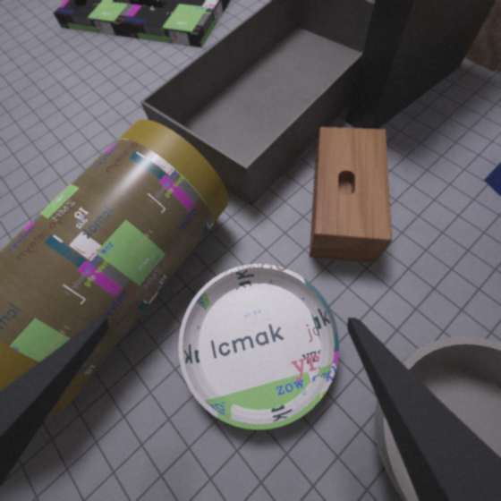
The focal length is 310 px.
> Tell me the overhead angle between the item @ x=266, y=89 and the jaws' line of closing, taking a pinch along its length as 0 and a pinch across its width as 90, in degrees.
50°
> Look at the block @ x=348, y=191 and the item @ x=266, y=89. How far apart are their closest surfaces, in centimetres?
1.1 centimeters
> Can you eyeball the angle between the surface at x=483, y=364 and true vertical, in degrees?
12°
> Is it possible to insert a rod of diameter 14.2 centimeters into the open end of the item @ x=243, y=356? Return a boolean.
false
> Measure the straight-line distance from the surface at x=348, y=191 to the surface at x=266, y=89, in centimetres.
12.7 centimeters
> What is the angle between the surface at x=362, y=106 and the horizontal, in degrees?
90°
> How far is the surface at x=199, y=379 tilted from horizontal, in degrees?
60°
